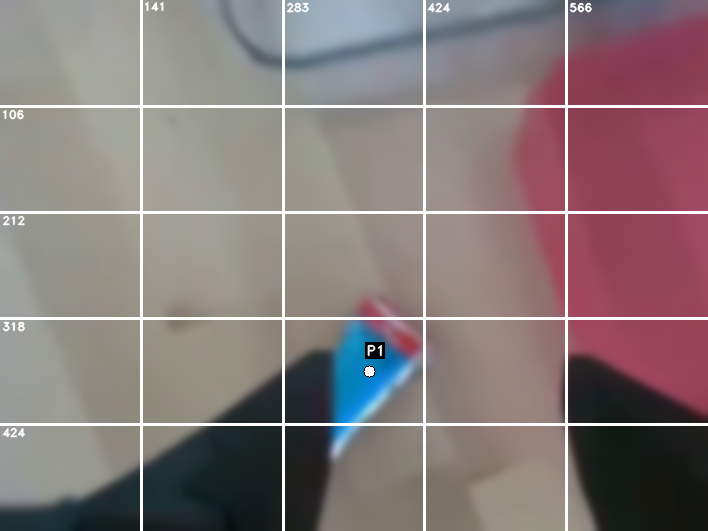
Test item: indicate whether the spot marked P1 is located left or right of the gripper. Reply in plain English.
Should be left.

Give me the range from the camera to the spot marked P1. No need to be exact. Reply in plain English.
The camera is 0.25 metres from the spot marked P1.

